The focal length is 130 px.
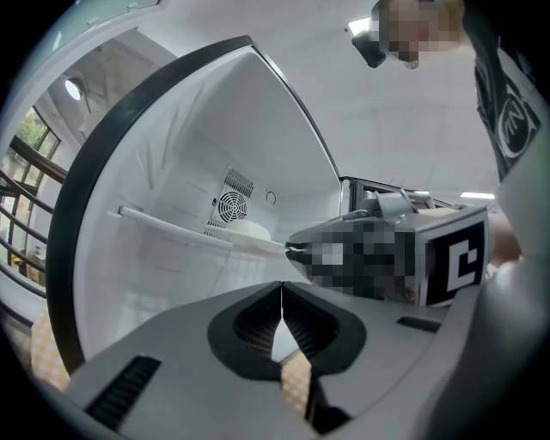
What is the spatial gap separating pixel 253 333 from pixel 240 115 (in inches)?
12.12

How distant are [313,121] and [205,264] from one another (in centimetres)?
37.8

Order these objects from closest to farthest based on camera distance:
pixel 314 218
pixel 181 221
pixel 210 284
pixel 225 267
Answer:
pixel 181 221
pixel 210 284
pixel 225 267
pixel 314 218

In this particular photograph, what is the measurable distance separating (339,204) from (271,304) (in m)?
0.32

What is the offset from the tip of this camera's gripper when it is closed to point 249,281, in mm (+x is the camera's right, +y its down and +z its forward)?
(-89, 134, 255)

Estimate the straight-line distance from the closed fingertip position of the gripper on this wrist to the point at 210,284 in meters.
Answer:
0.26

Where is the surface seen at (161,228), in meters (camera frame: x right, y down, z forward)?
(-0.095, 0.007, 0.087)

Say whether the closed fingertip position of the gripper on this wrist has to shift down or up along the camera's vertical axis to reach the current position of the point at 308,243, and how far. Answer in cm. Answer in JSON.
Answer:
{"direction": "up", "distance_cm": 2.6}

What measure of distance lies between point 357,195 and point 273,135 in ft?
0.85

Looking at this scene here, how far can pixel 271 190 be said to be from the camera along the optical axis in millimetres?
429

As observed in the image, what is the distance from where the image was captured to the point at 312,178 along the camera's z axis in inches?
13.62

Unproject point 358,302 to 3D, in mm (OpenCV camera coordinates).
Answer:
(51, 51, 65)

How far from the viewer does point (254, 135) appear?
247 mm

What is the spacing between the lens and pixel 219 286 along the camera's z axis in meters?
0.29

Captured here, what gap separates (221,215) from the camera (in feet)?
0.97

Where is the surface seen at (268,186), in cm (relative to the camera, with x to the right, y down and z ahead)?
(-2.6, -10.9, 41.5)

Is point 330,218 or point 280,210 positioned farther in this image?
point 280,210

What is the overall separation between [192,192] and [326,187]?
1.142 ft

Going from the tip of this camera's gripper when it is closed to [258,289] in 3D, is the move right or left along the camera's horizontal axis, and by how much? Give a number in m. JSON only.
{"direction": "left", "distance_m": 0.022}

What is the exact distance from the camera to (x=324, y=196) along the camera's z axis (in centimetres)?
36.7

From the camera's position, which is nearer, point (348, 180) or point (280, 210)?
point (348, 180)

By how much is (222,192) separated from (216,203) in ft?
0.10

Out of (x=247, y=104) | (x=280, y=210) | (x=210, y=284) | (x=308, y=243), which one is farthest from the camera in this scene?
(x=280, y=210)

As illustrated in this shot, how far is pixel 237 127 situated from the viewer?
23.1cm

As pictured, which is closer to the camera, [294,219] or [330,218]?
[330,218]

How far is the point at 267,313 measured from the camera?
0.08 m

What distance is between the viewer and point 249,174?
359 millimetres
